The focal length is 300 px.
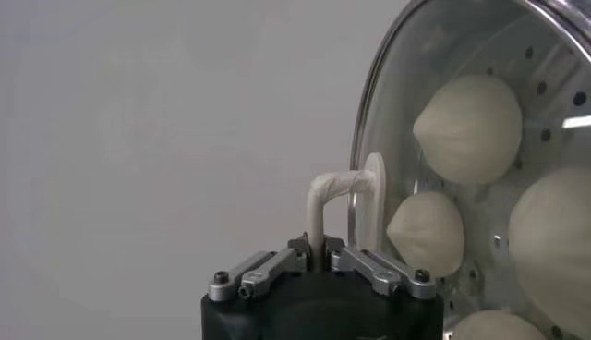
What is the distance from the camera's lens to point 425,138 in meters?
0.226

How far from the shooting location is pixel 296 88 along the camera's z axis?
48.8 cm

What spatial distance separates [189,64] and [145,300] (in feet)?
1.255

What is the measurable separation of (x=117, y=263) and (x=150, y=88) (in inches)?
11.06

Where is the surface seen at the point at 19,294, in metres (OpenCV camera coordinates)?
(-0.427, 0.189, 0.464)

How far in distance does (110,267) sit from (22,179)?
0.607ft

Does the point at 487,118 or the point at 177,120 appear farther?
the point at 177,120

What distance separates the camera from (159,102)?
0.469 meters

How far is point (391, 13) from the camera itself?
49.4 centimetres

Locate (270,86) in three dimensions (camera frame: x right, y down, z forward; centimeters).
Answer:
(-4.3, -13.5, 48.4)

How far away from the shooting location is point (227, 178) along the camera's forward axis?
19.18 inches

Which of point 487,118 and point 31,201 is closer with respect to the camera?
point 487,118

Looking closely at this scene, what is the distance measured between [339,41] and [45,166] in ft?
1.628

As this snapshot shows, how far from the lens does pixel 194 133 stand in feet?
1.566

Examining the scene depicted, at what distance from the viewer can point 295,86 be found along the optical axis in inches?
19.20

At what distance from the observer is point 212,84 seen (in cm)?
47.5

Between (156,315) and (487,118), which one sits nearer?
(487,118)

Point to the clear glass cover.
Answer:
(371, 120)
